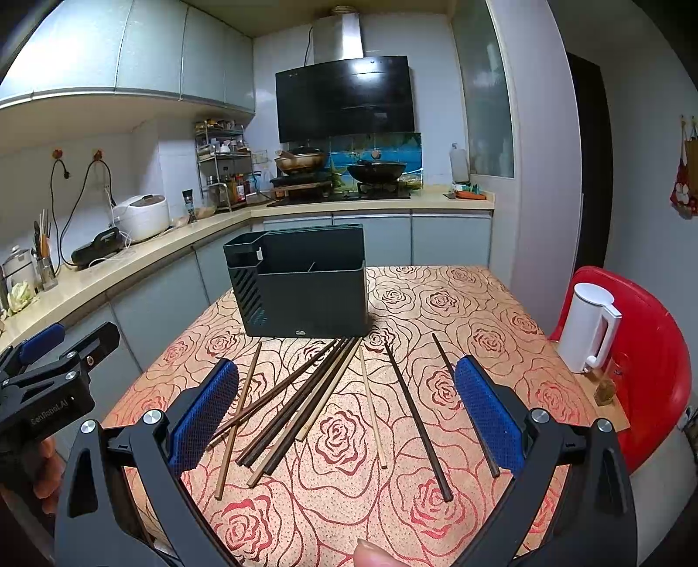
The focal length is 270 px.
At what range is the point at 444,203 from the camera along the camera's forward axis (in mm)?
1094

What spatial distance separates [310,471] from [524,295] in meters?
1.036

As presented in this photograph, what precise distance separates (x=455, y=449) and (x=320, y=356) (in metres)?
0.226

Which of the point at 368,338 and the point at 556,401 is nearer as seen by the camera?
the point at 556,401

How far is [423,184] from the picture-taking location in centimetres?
158.4

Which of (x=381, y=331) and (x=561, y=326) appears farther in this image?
(x=561, y=326)

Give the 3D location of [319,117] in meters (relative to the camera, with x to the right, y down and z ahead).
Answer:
(-0.169, -1.034, 1.404)

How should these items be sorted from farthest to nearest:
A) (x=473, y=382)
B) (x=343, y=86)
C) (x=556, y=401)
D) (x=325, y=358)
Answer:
1. (x=343, y=86)
2. (x=325, y=358)
3. (x=556, y=401)
4. (x=473, y=382)

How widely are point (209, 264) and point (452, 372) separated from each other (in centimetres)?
100.8

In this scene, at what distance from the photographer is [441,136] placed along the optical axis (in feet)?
4.670

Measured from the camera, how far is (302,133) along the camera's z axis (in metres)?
1.468

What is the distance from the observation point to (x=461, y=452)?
21.2 centimetres

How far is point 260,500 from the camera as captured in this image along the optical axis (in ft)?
0.587

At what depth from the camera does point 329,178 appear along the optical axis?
1528 millimetres

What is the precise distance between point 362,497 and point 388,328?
28.1cm

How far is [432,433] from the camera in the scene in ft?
0.788

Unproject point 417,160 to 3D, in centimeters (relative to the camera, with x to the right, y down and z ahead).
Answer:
(44.4, -79.4, 152.3)

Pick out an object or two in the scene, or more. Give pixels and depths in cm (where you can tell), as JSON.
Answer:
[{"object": "dark compartmented utensil holder", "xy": [306, 297], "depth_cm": 39.2}, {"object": "rose-patterned tablecloth", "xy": [436, 305], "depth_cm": 48.3}, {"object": "white kettle", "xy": [587, 327]}, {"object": "red stool", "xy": [646, 349]}]
